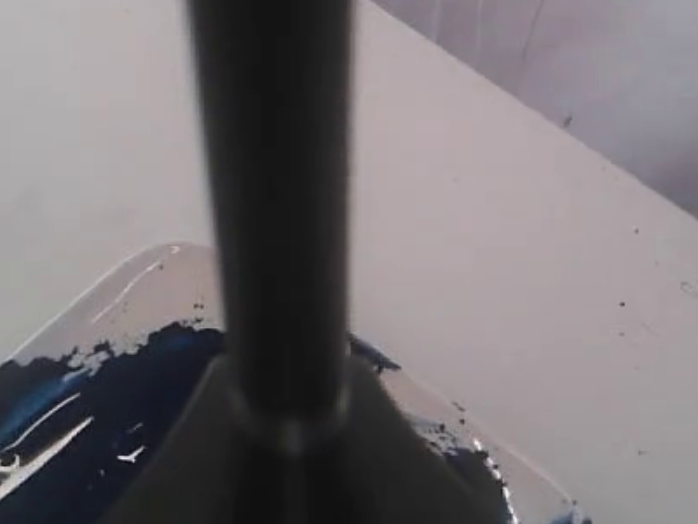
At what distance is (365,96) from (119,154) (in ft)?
0.492

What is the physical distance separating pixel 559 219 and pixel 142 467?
0.810 feet

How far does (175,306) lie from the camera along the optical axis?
0.401m

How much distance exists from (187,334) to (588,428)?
0.590 feet

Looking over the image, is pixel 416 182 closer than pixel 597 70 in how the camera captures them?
Yes

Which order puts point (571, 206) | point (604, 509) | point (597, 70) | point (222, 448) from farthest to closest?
point (597, 70)
point (571, 206)
point (604, 509)
point (222, 448)

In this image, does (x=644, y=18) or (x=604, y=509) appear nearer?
(x=604, y=509)

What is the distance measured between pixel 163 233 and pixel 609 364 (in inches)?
8.73

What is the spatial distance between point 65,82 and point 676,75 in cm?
35.2

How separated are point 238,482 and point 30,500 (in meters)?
0.282

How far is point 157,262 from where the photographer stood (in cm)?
41.5

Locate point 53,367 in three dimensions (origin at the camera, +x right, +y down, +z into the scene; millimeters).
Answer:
(-130, 47, 376)

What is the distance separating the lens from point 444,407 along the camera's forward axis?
38.0 centimetres

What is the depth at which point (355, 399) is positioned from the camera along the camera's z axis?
10.3 cm

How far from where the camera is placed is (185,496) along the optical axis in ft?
0.272

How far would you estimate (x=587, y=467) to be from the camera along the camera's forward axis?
379 millimetres

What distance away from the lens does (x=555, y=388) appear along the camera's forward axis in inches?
15.75

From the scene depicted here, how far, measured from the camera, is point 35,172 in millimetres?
451

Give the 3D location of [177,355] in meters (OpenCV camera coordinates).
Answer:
(-0.077, 0.042, 0.385)

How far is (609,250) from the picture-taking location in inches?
17.81

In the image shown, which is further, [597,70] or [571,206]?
[597,70]

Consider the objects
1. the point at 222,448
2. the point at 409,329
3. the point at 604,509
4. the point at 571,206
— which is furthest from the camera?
the point at 571,206

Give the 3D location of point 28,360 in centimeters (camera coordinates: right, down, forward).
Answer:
(-14.2, 4.4, 37.7)
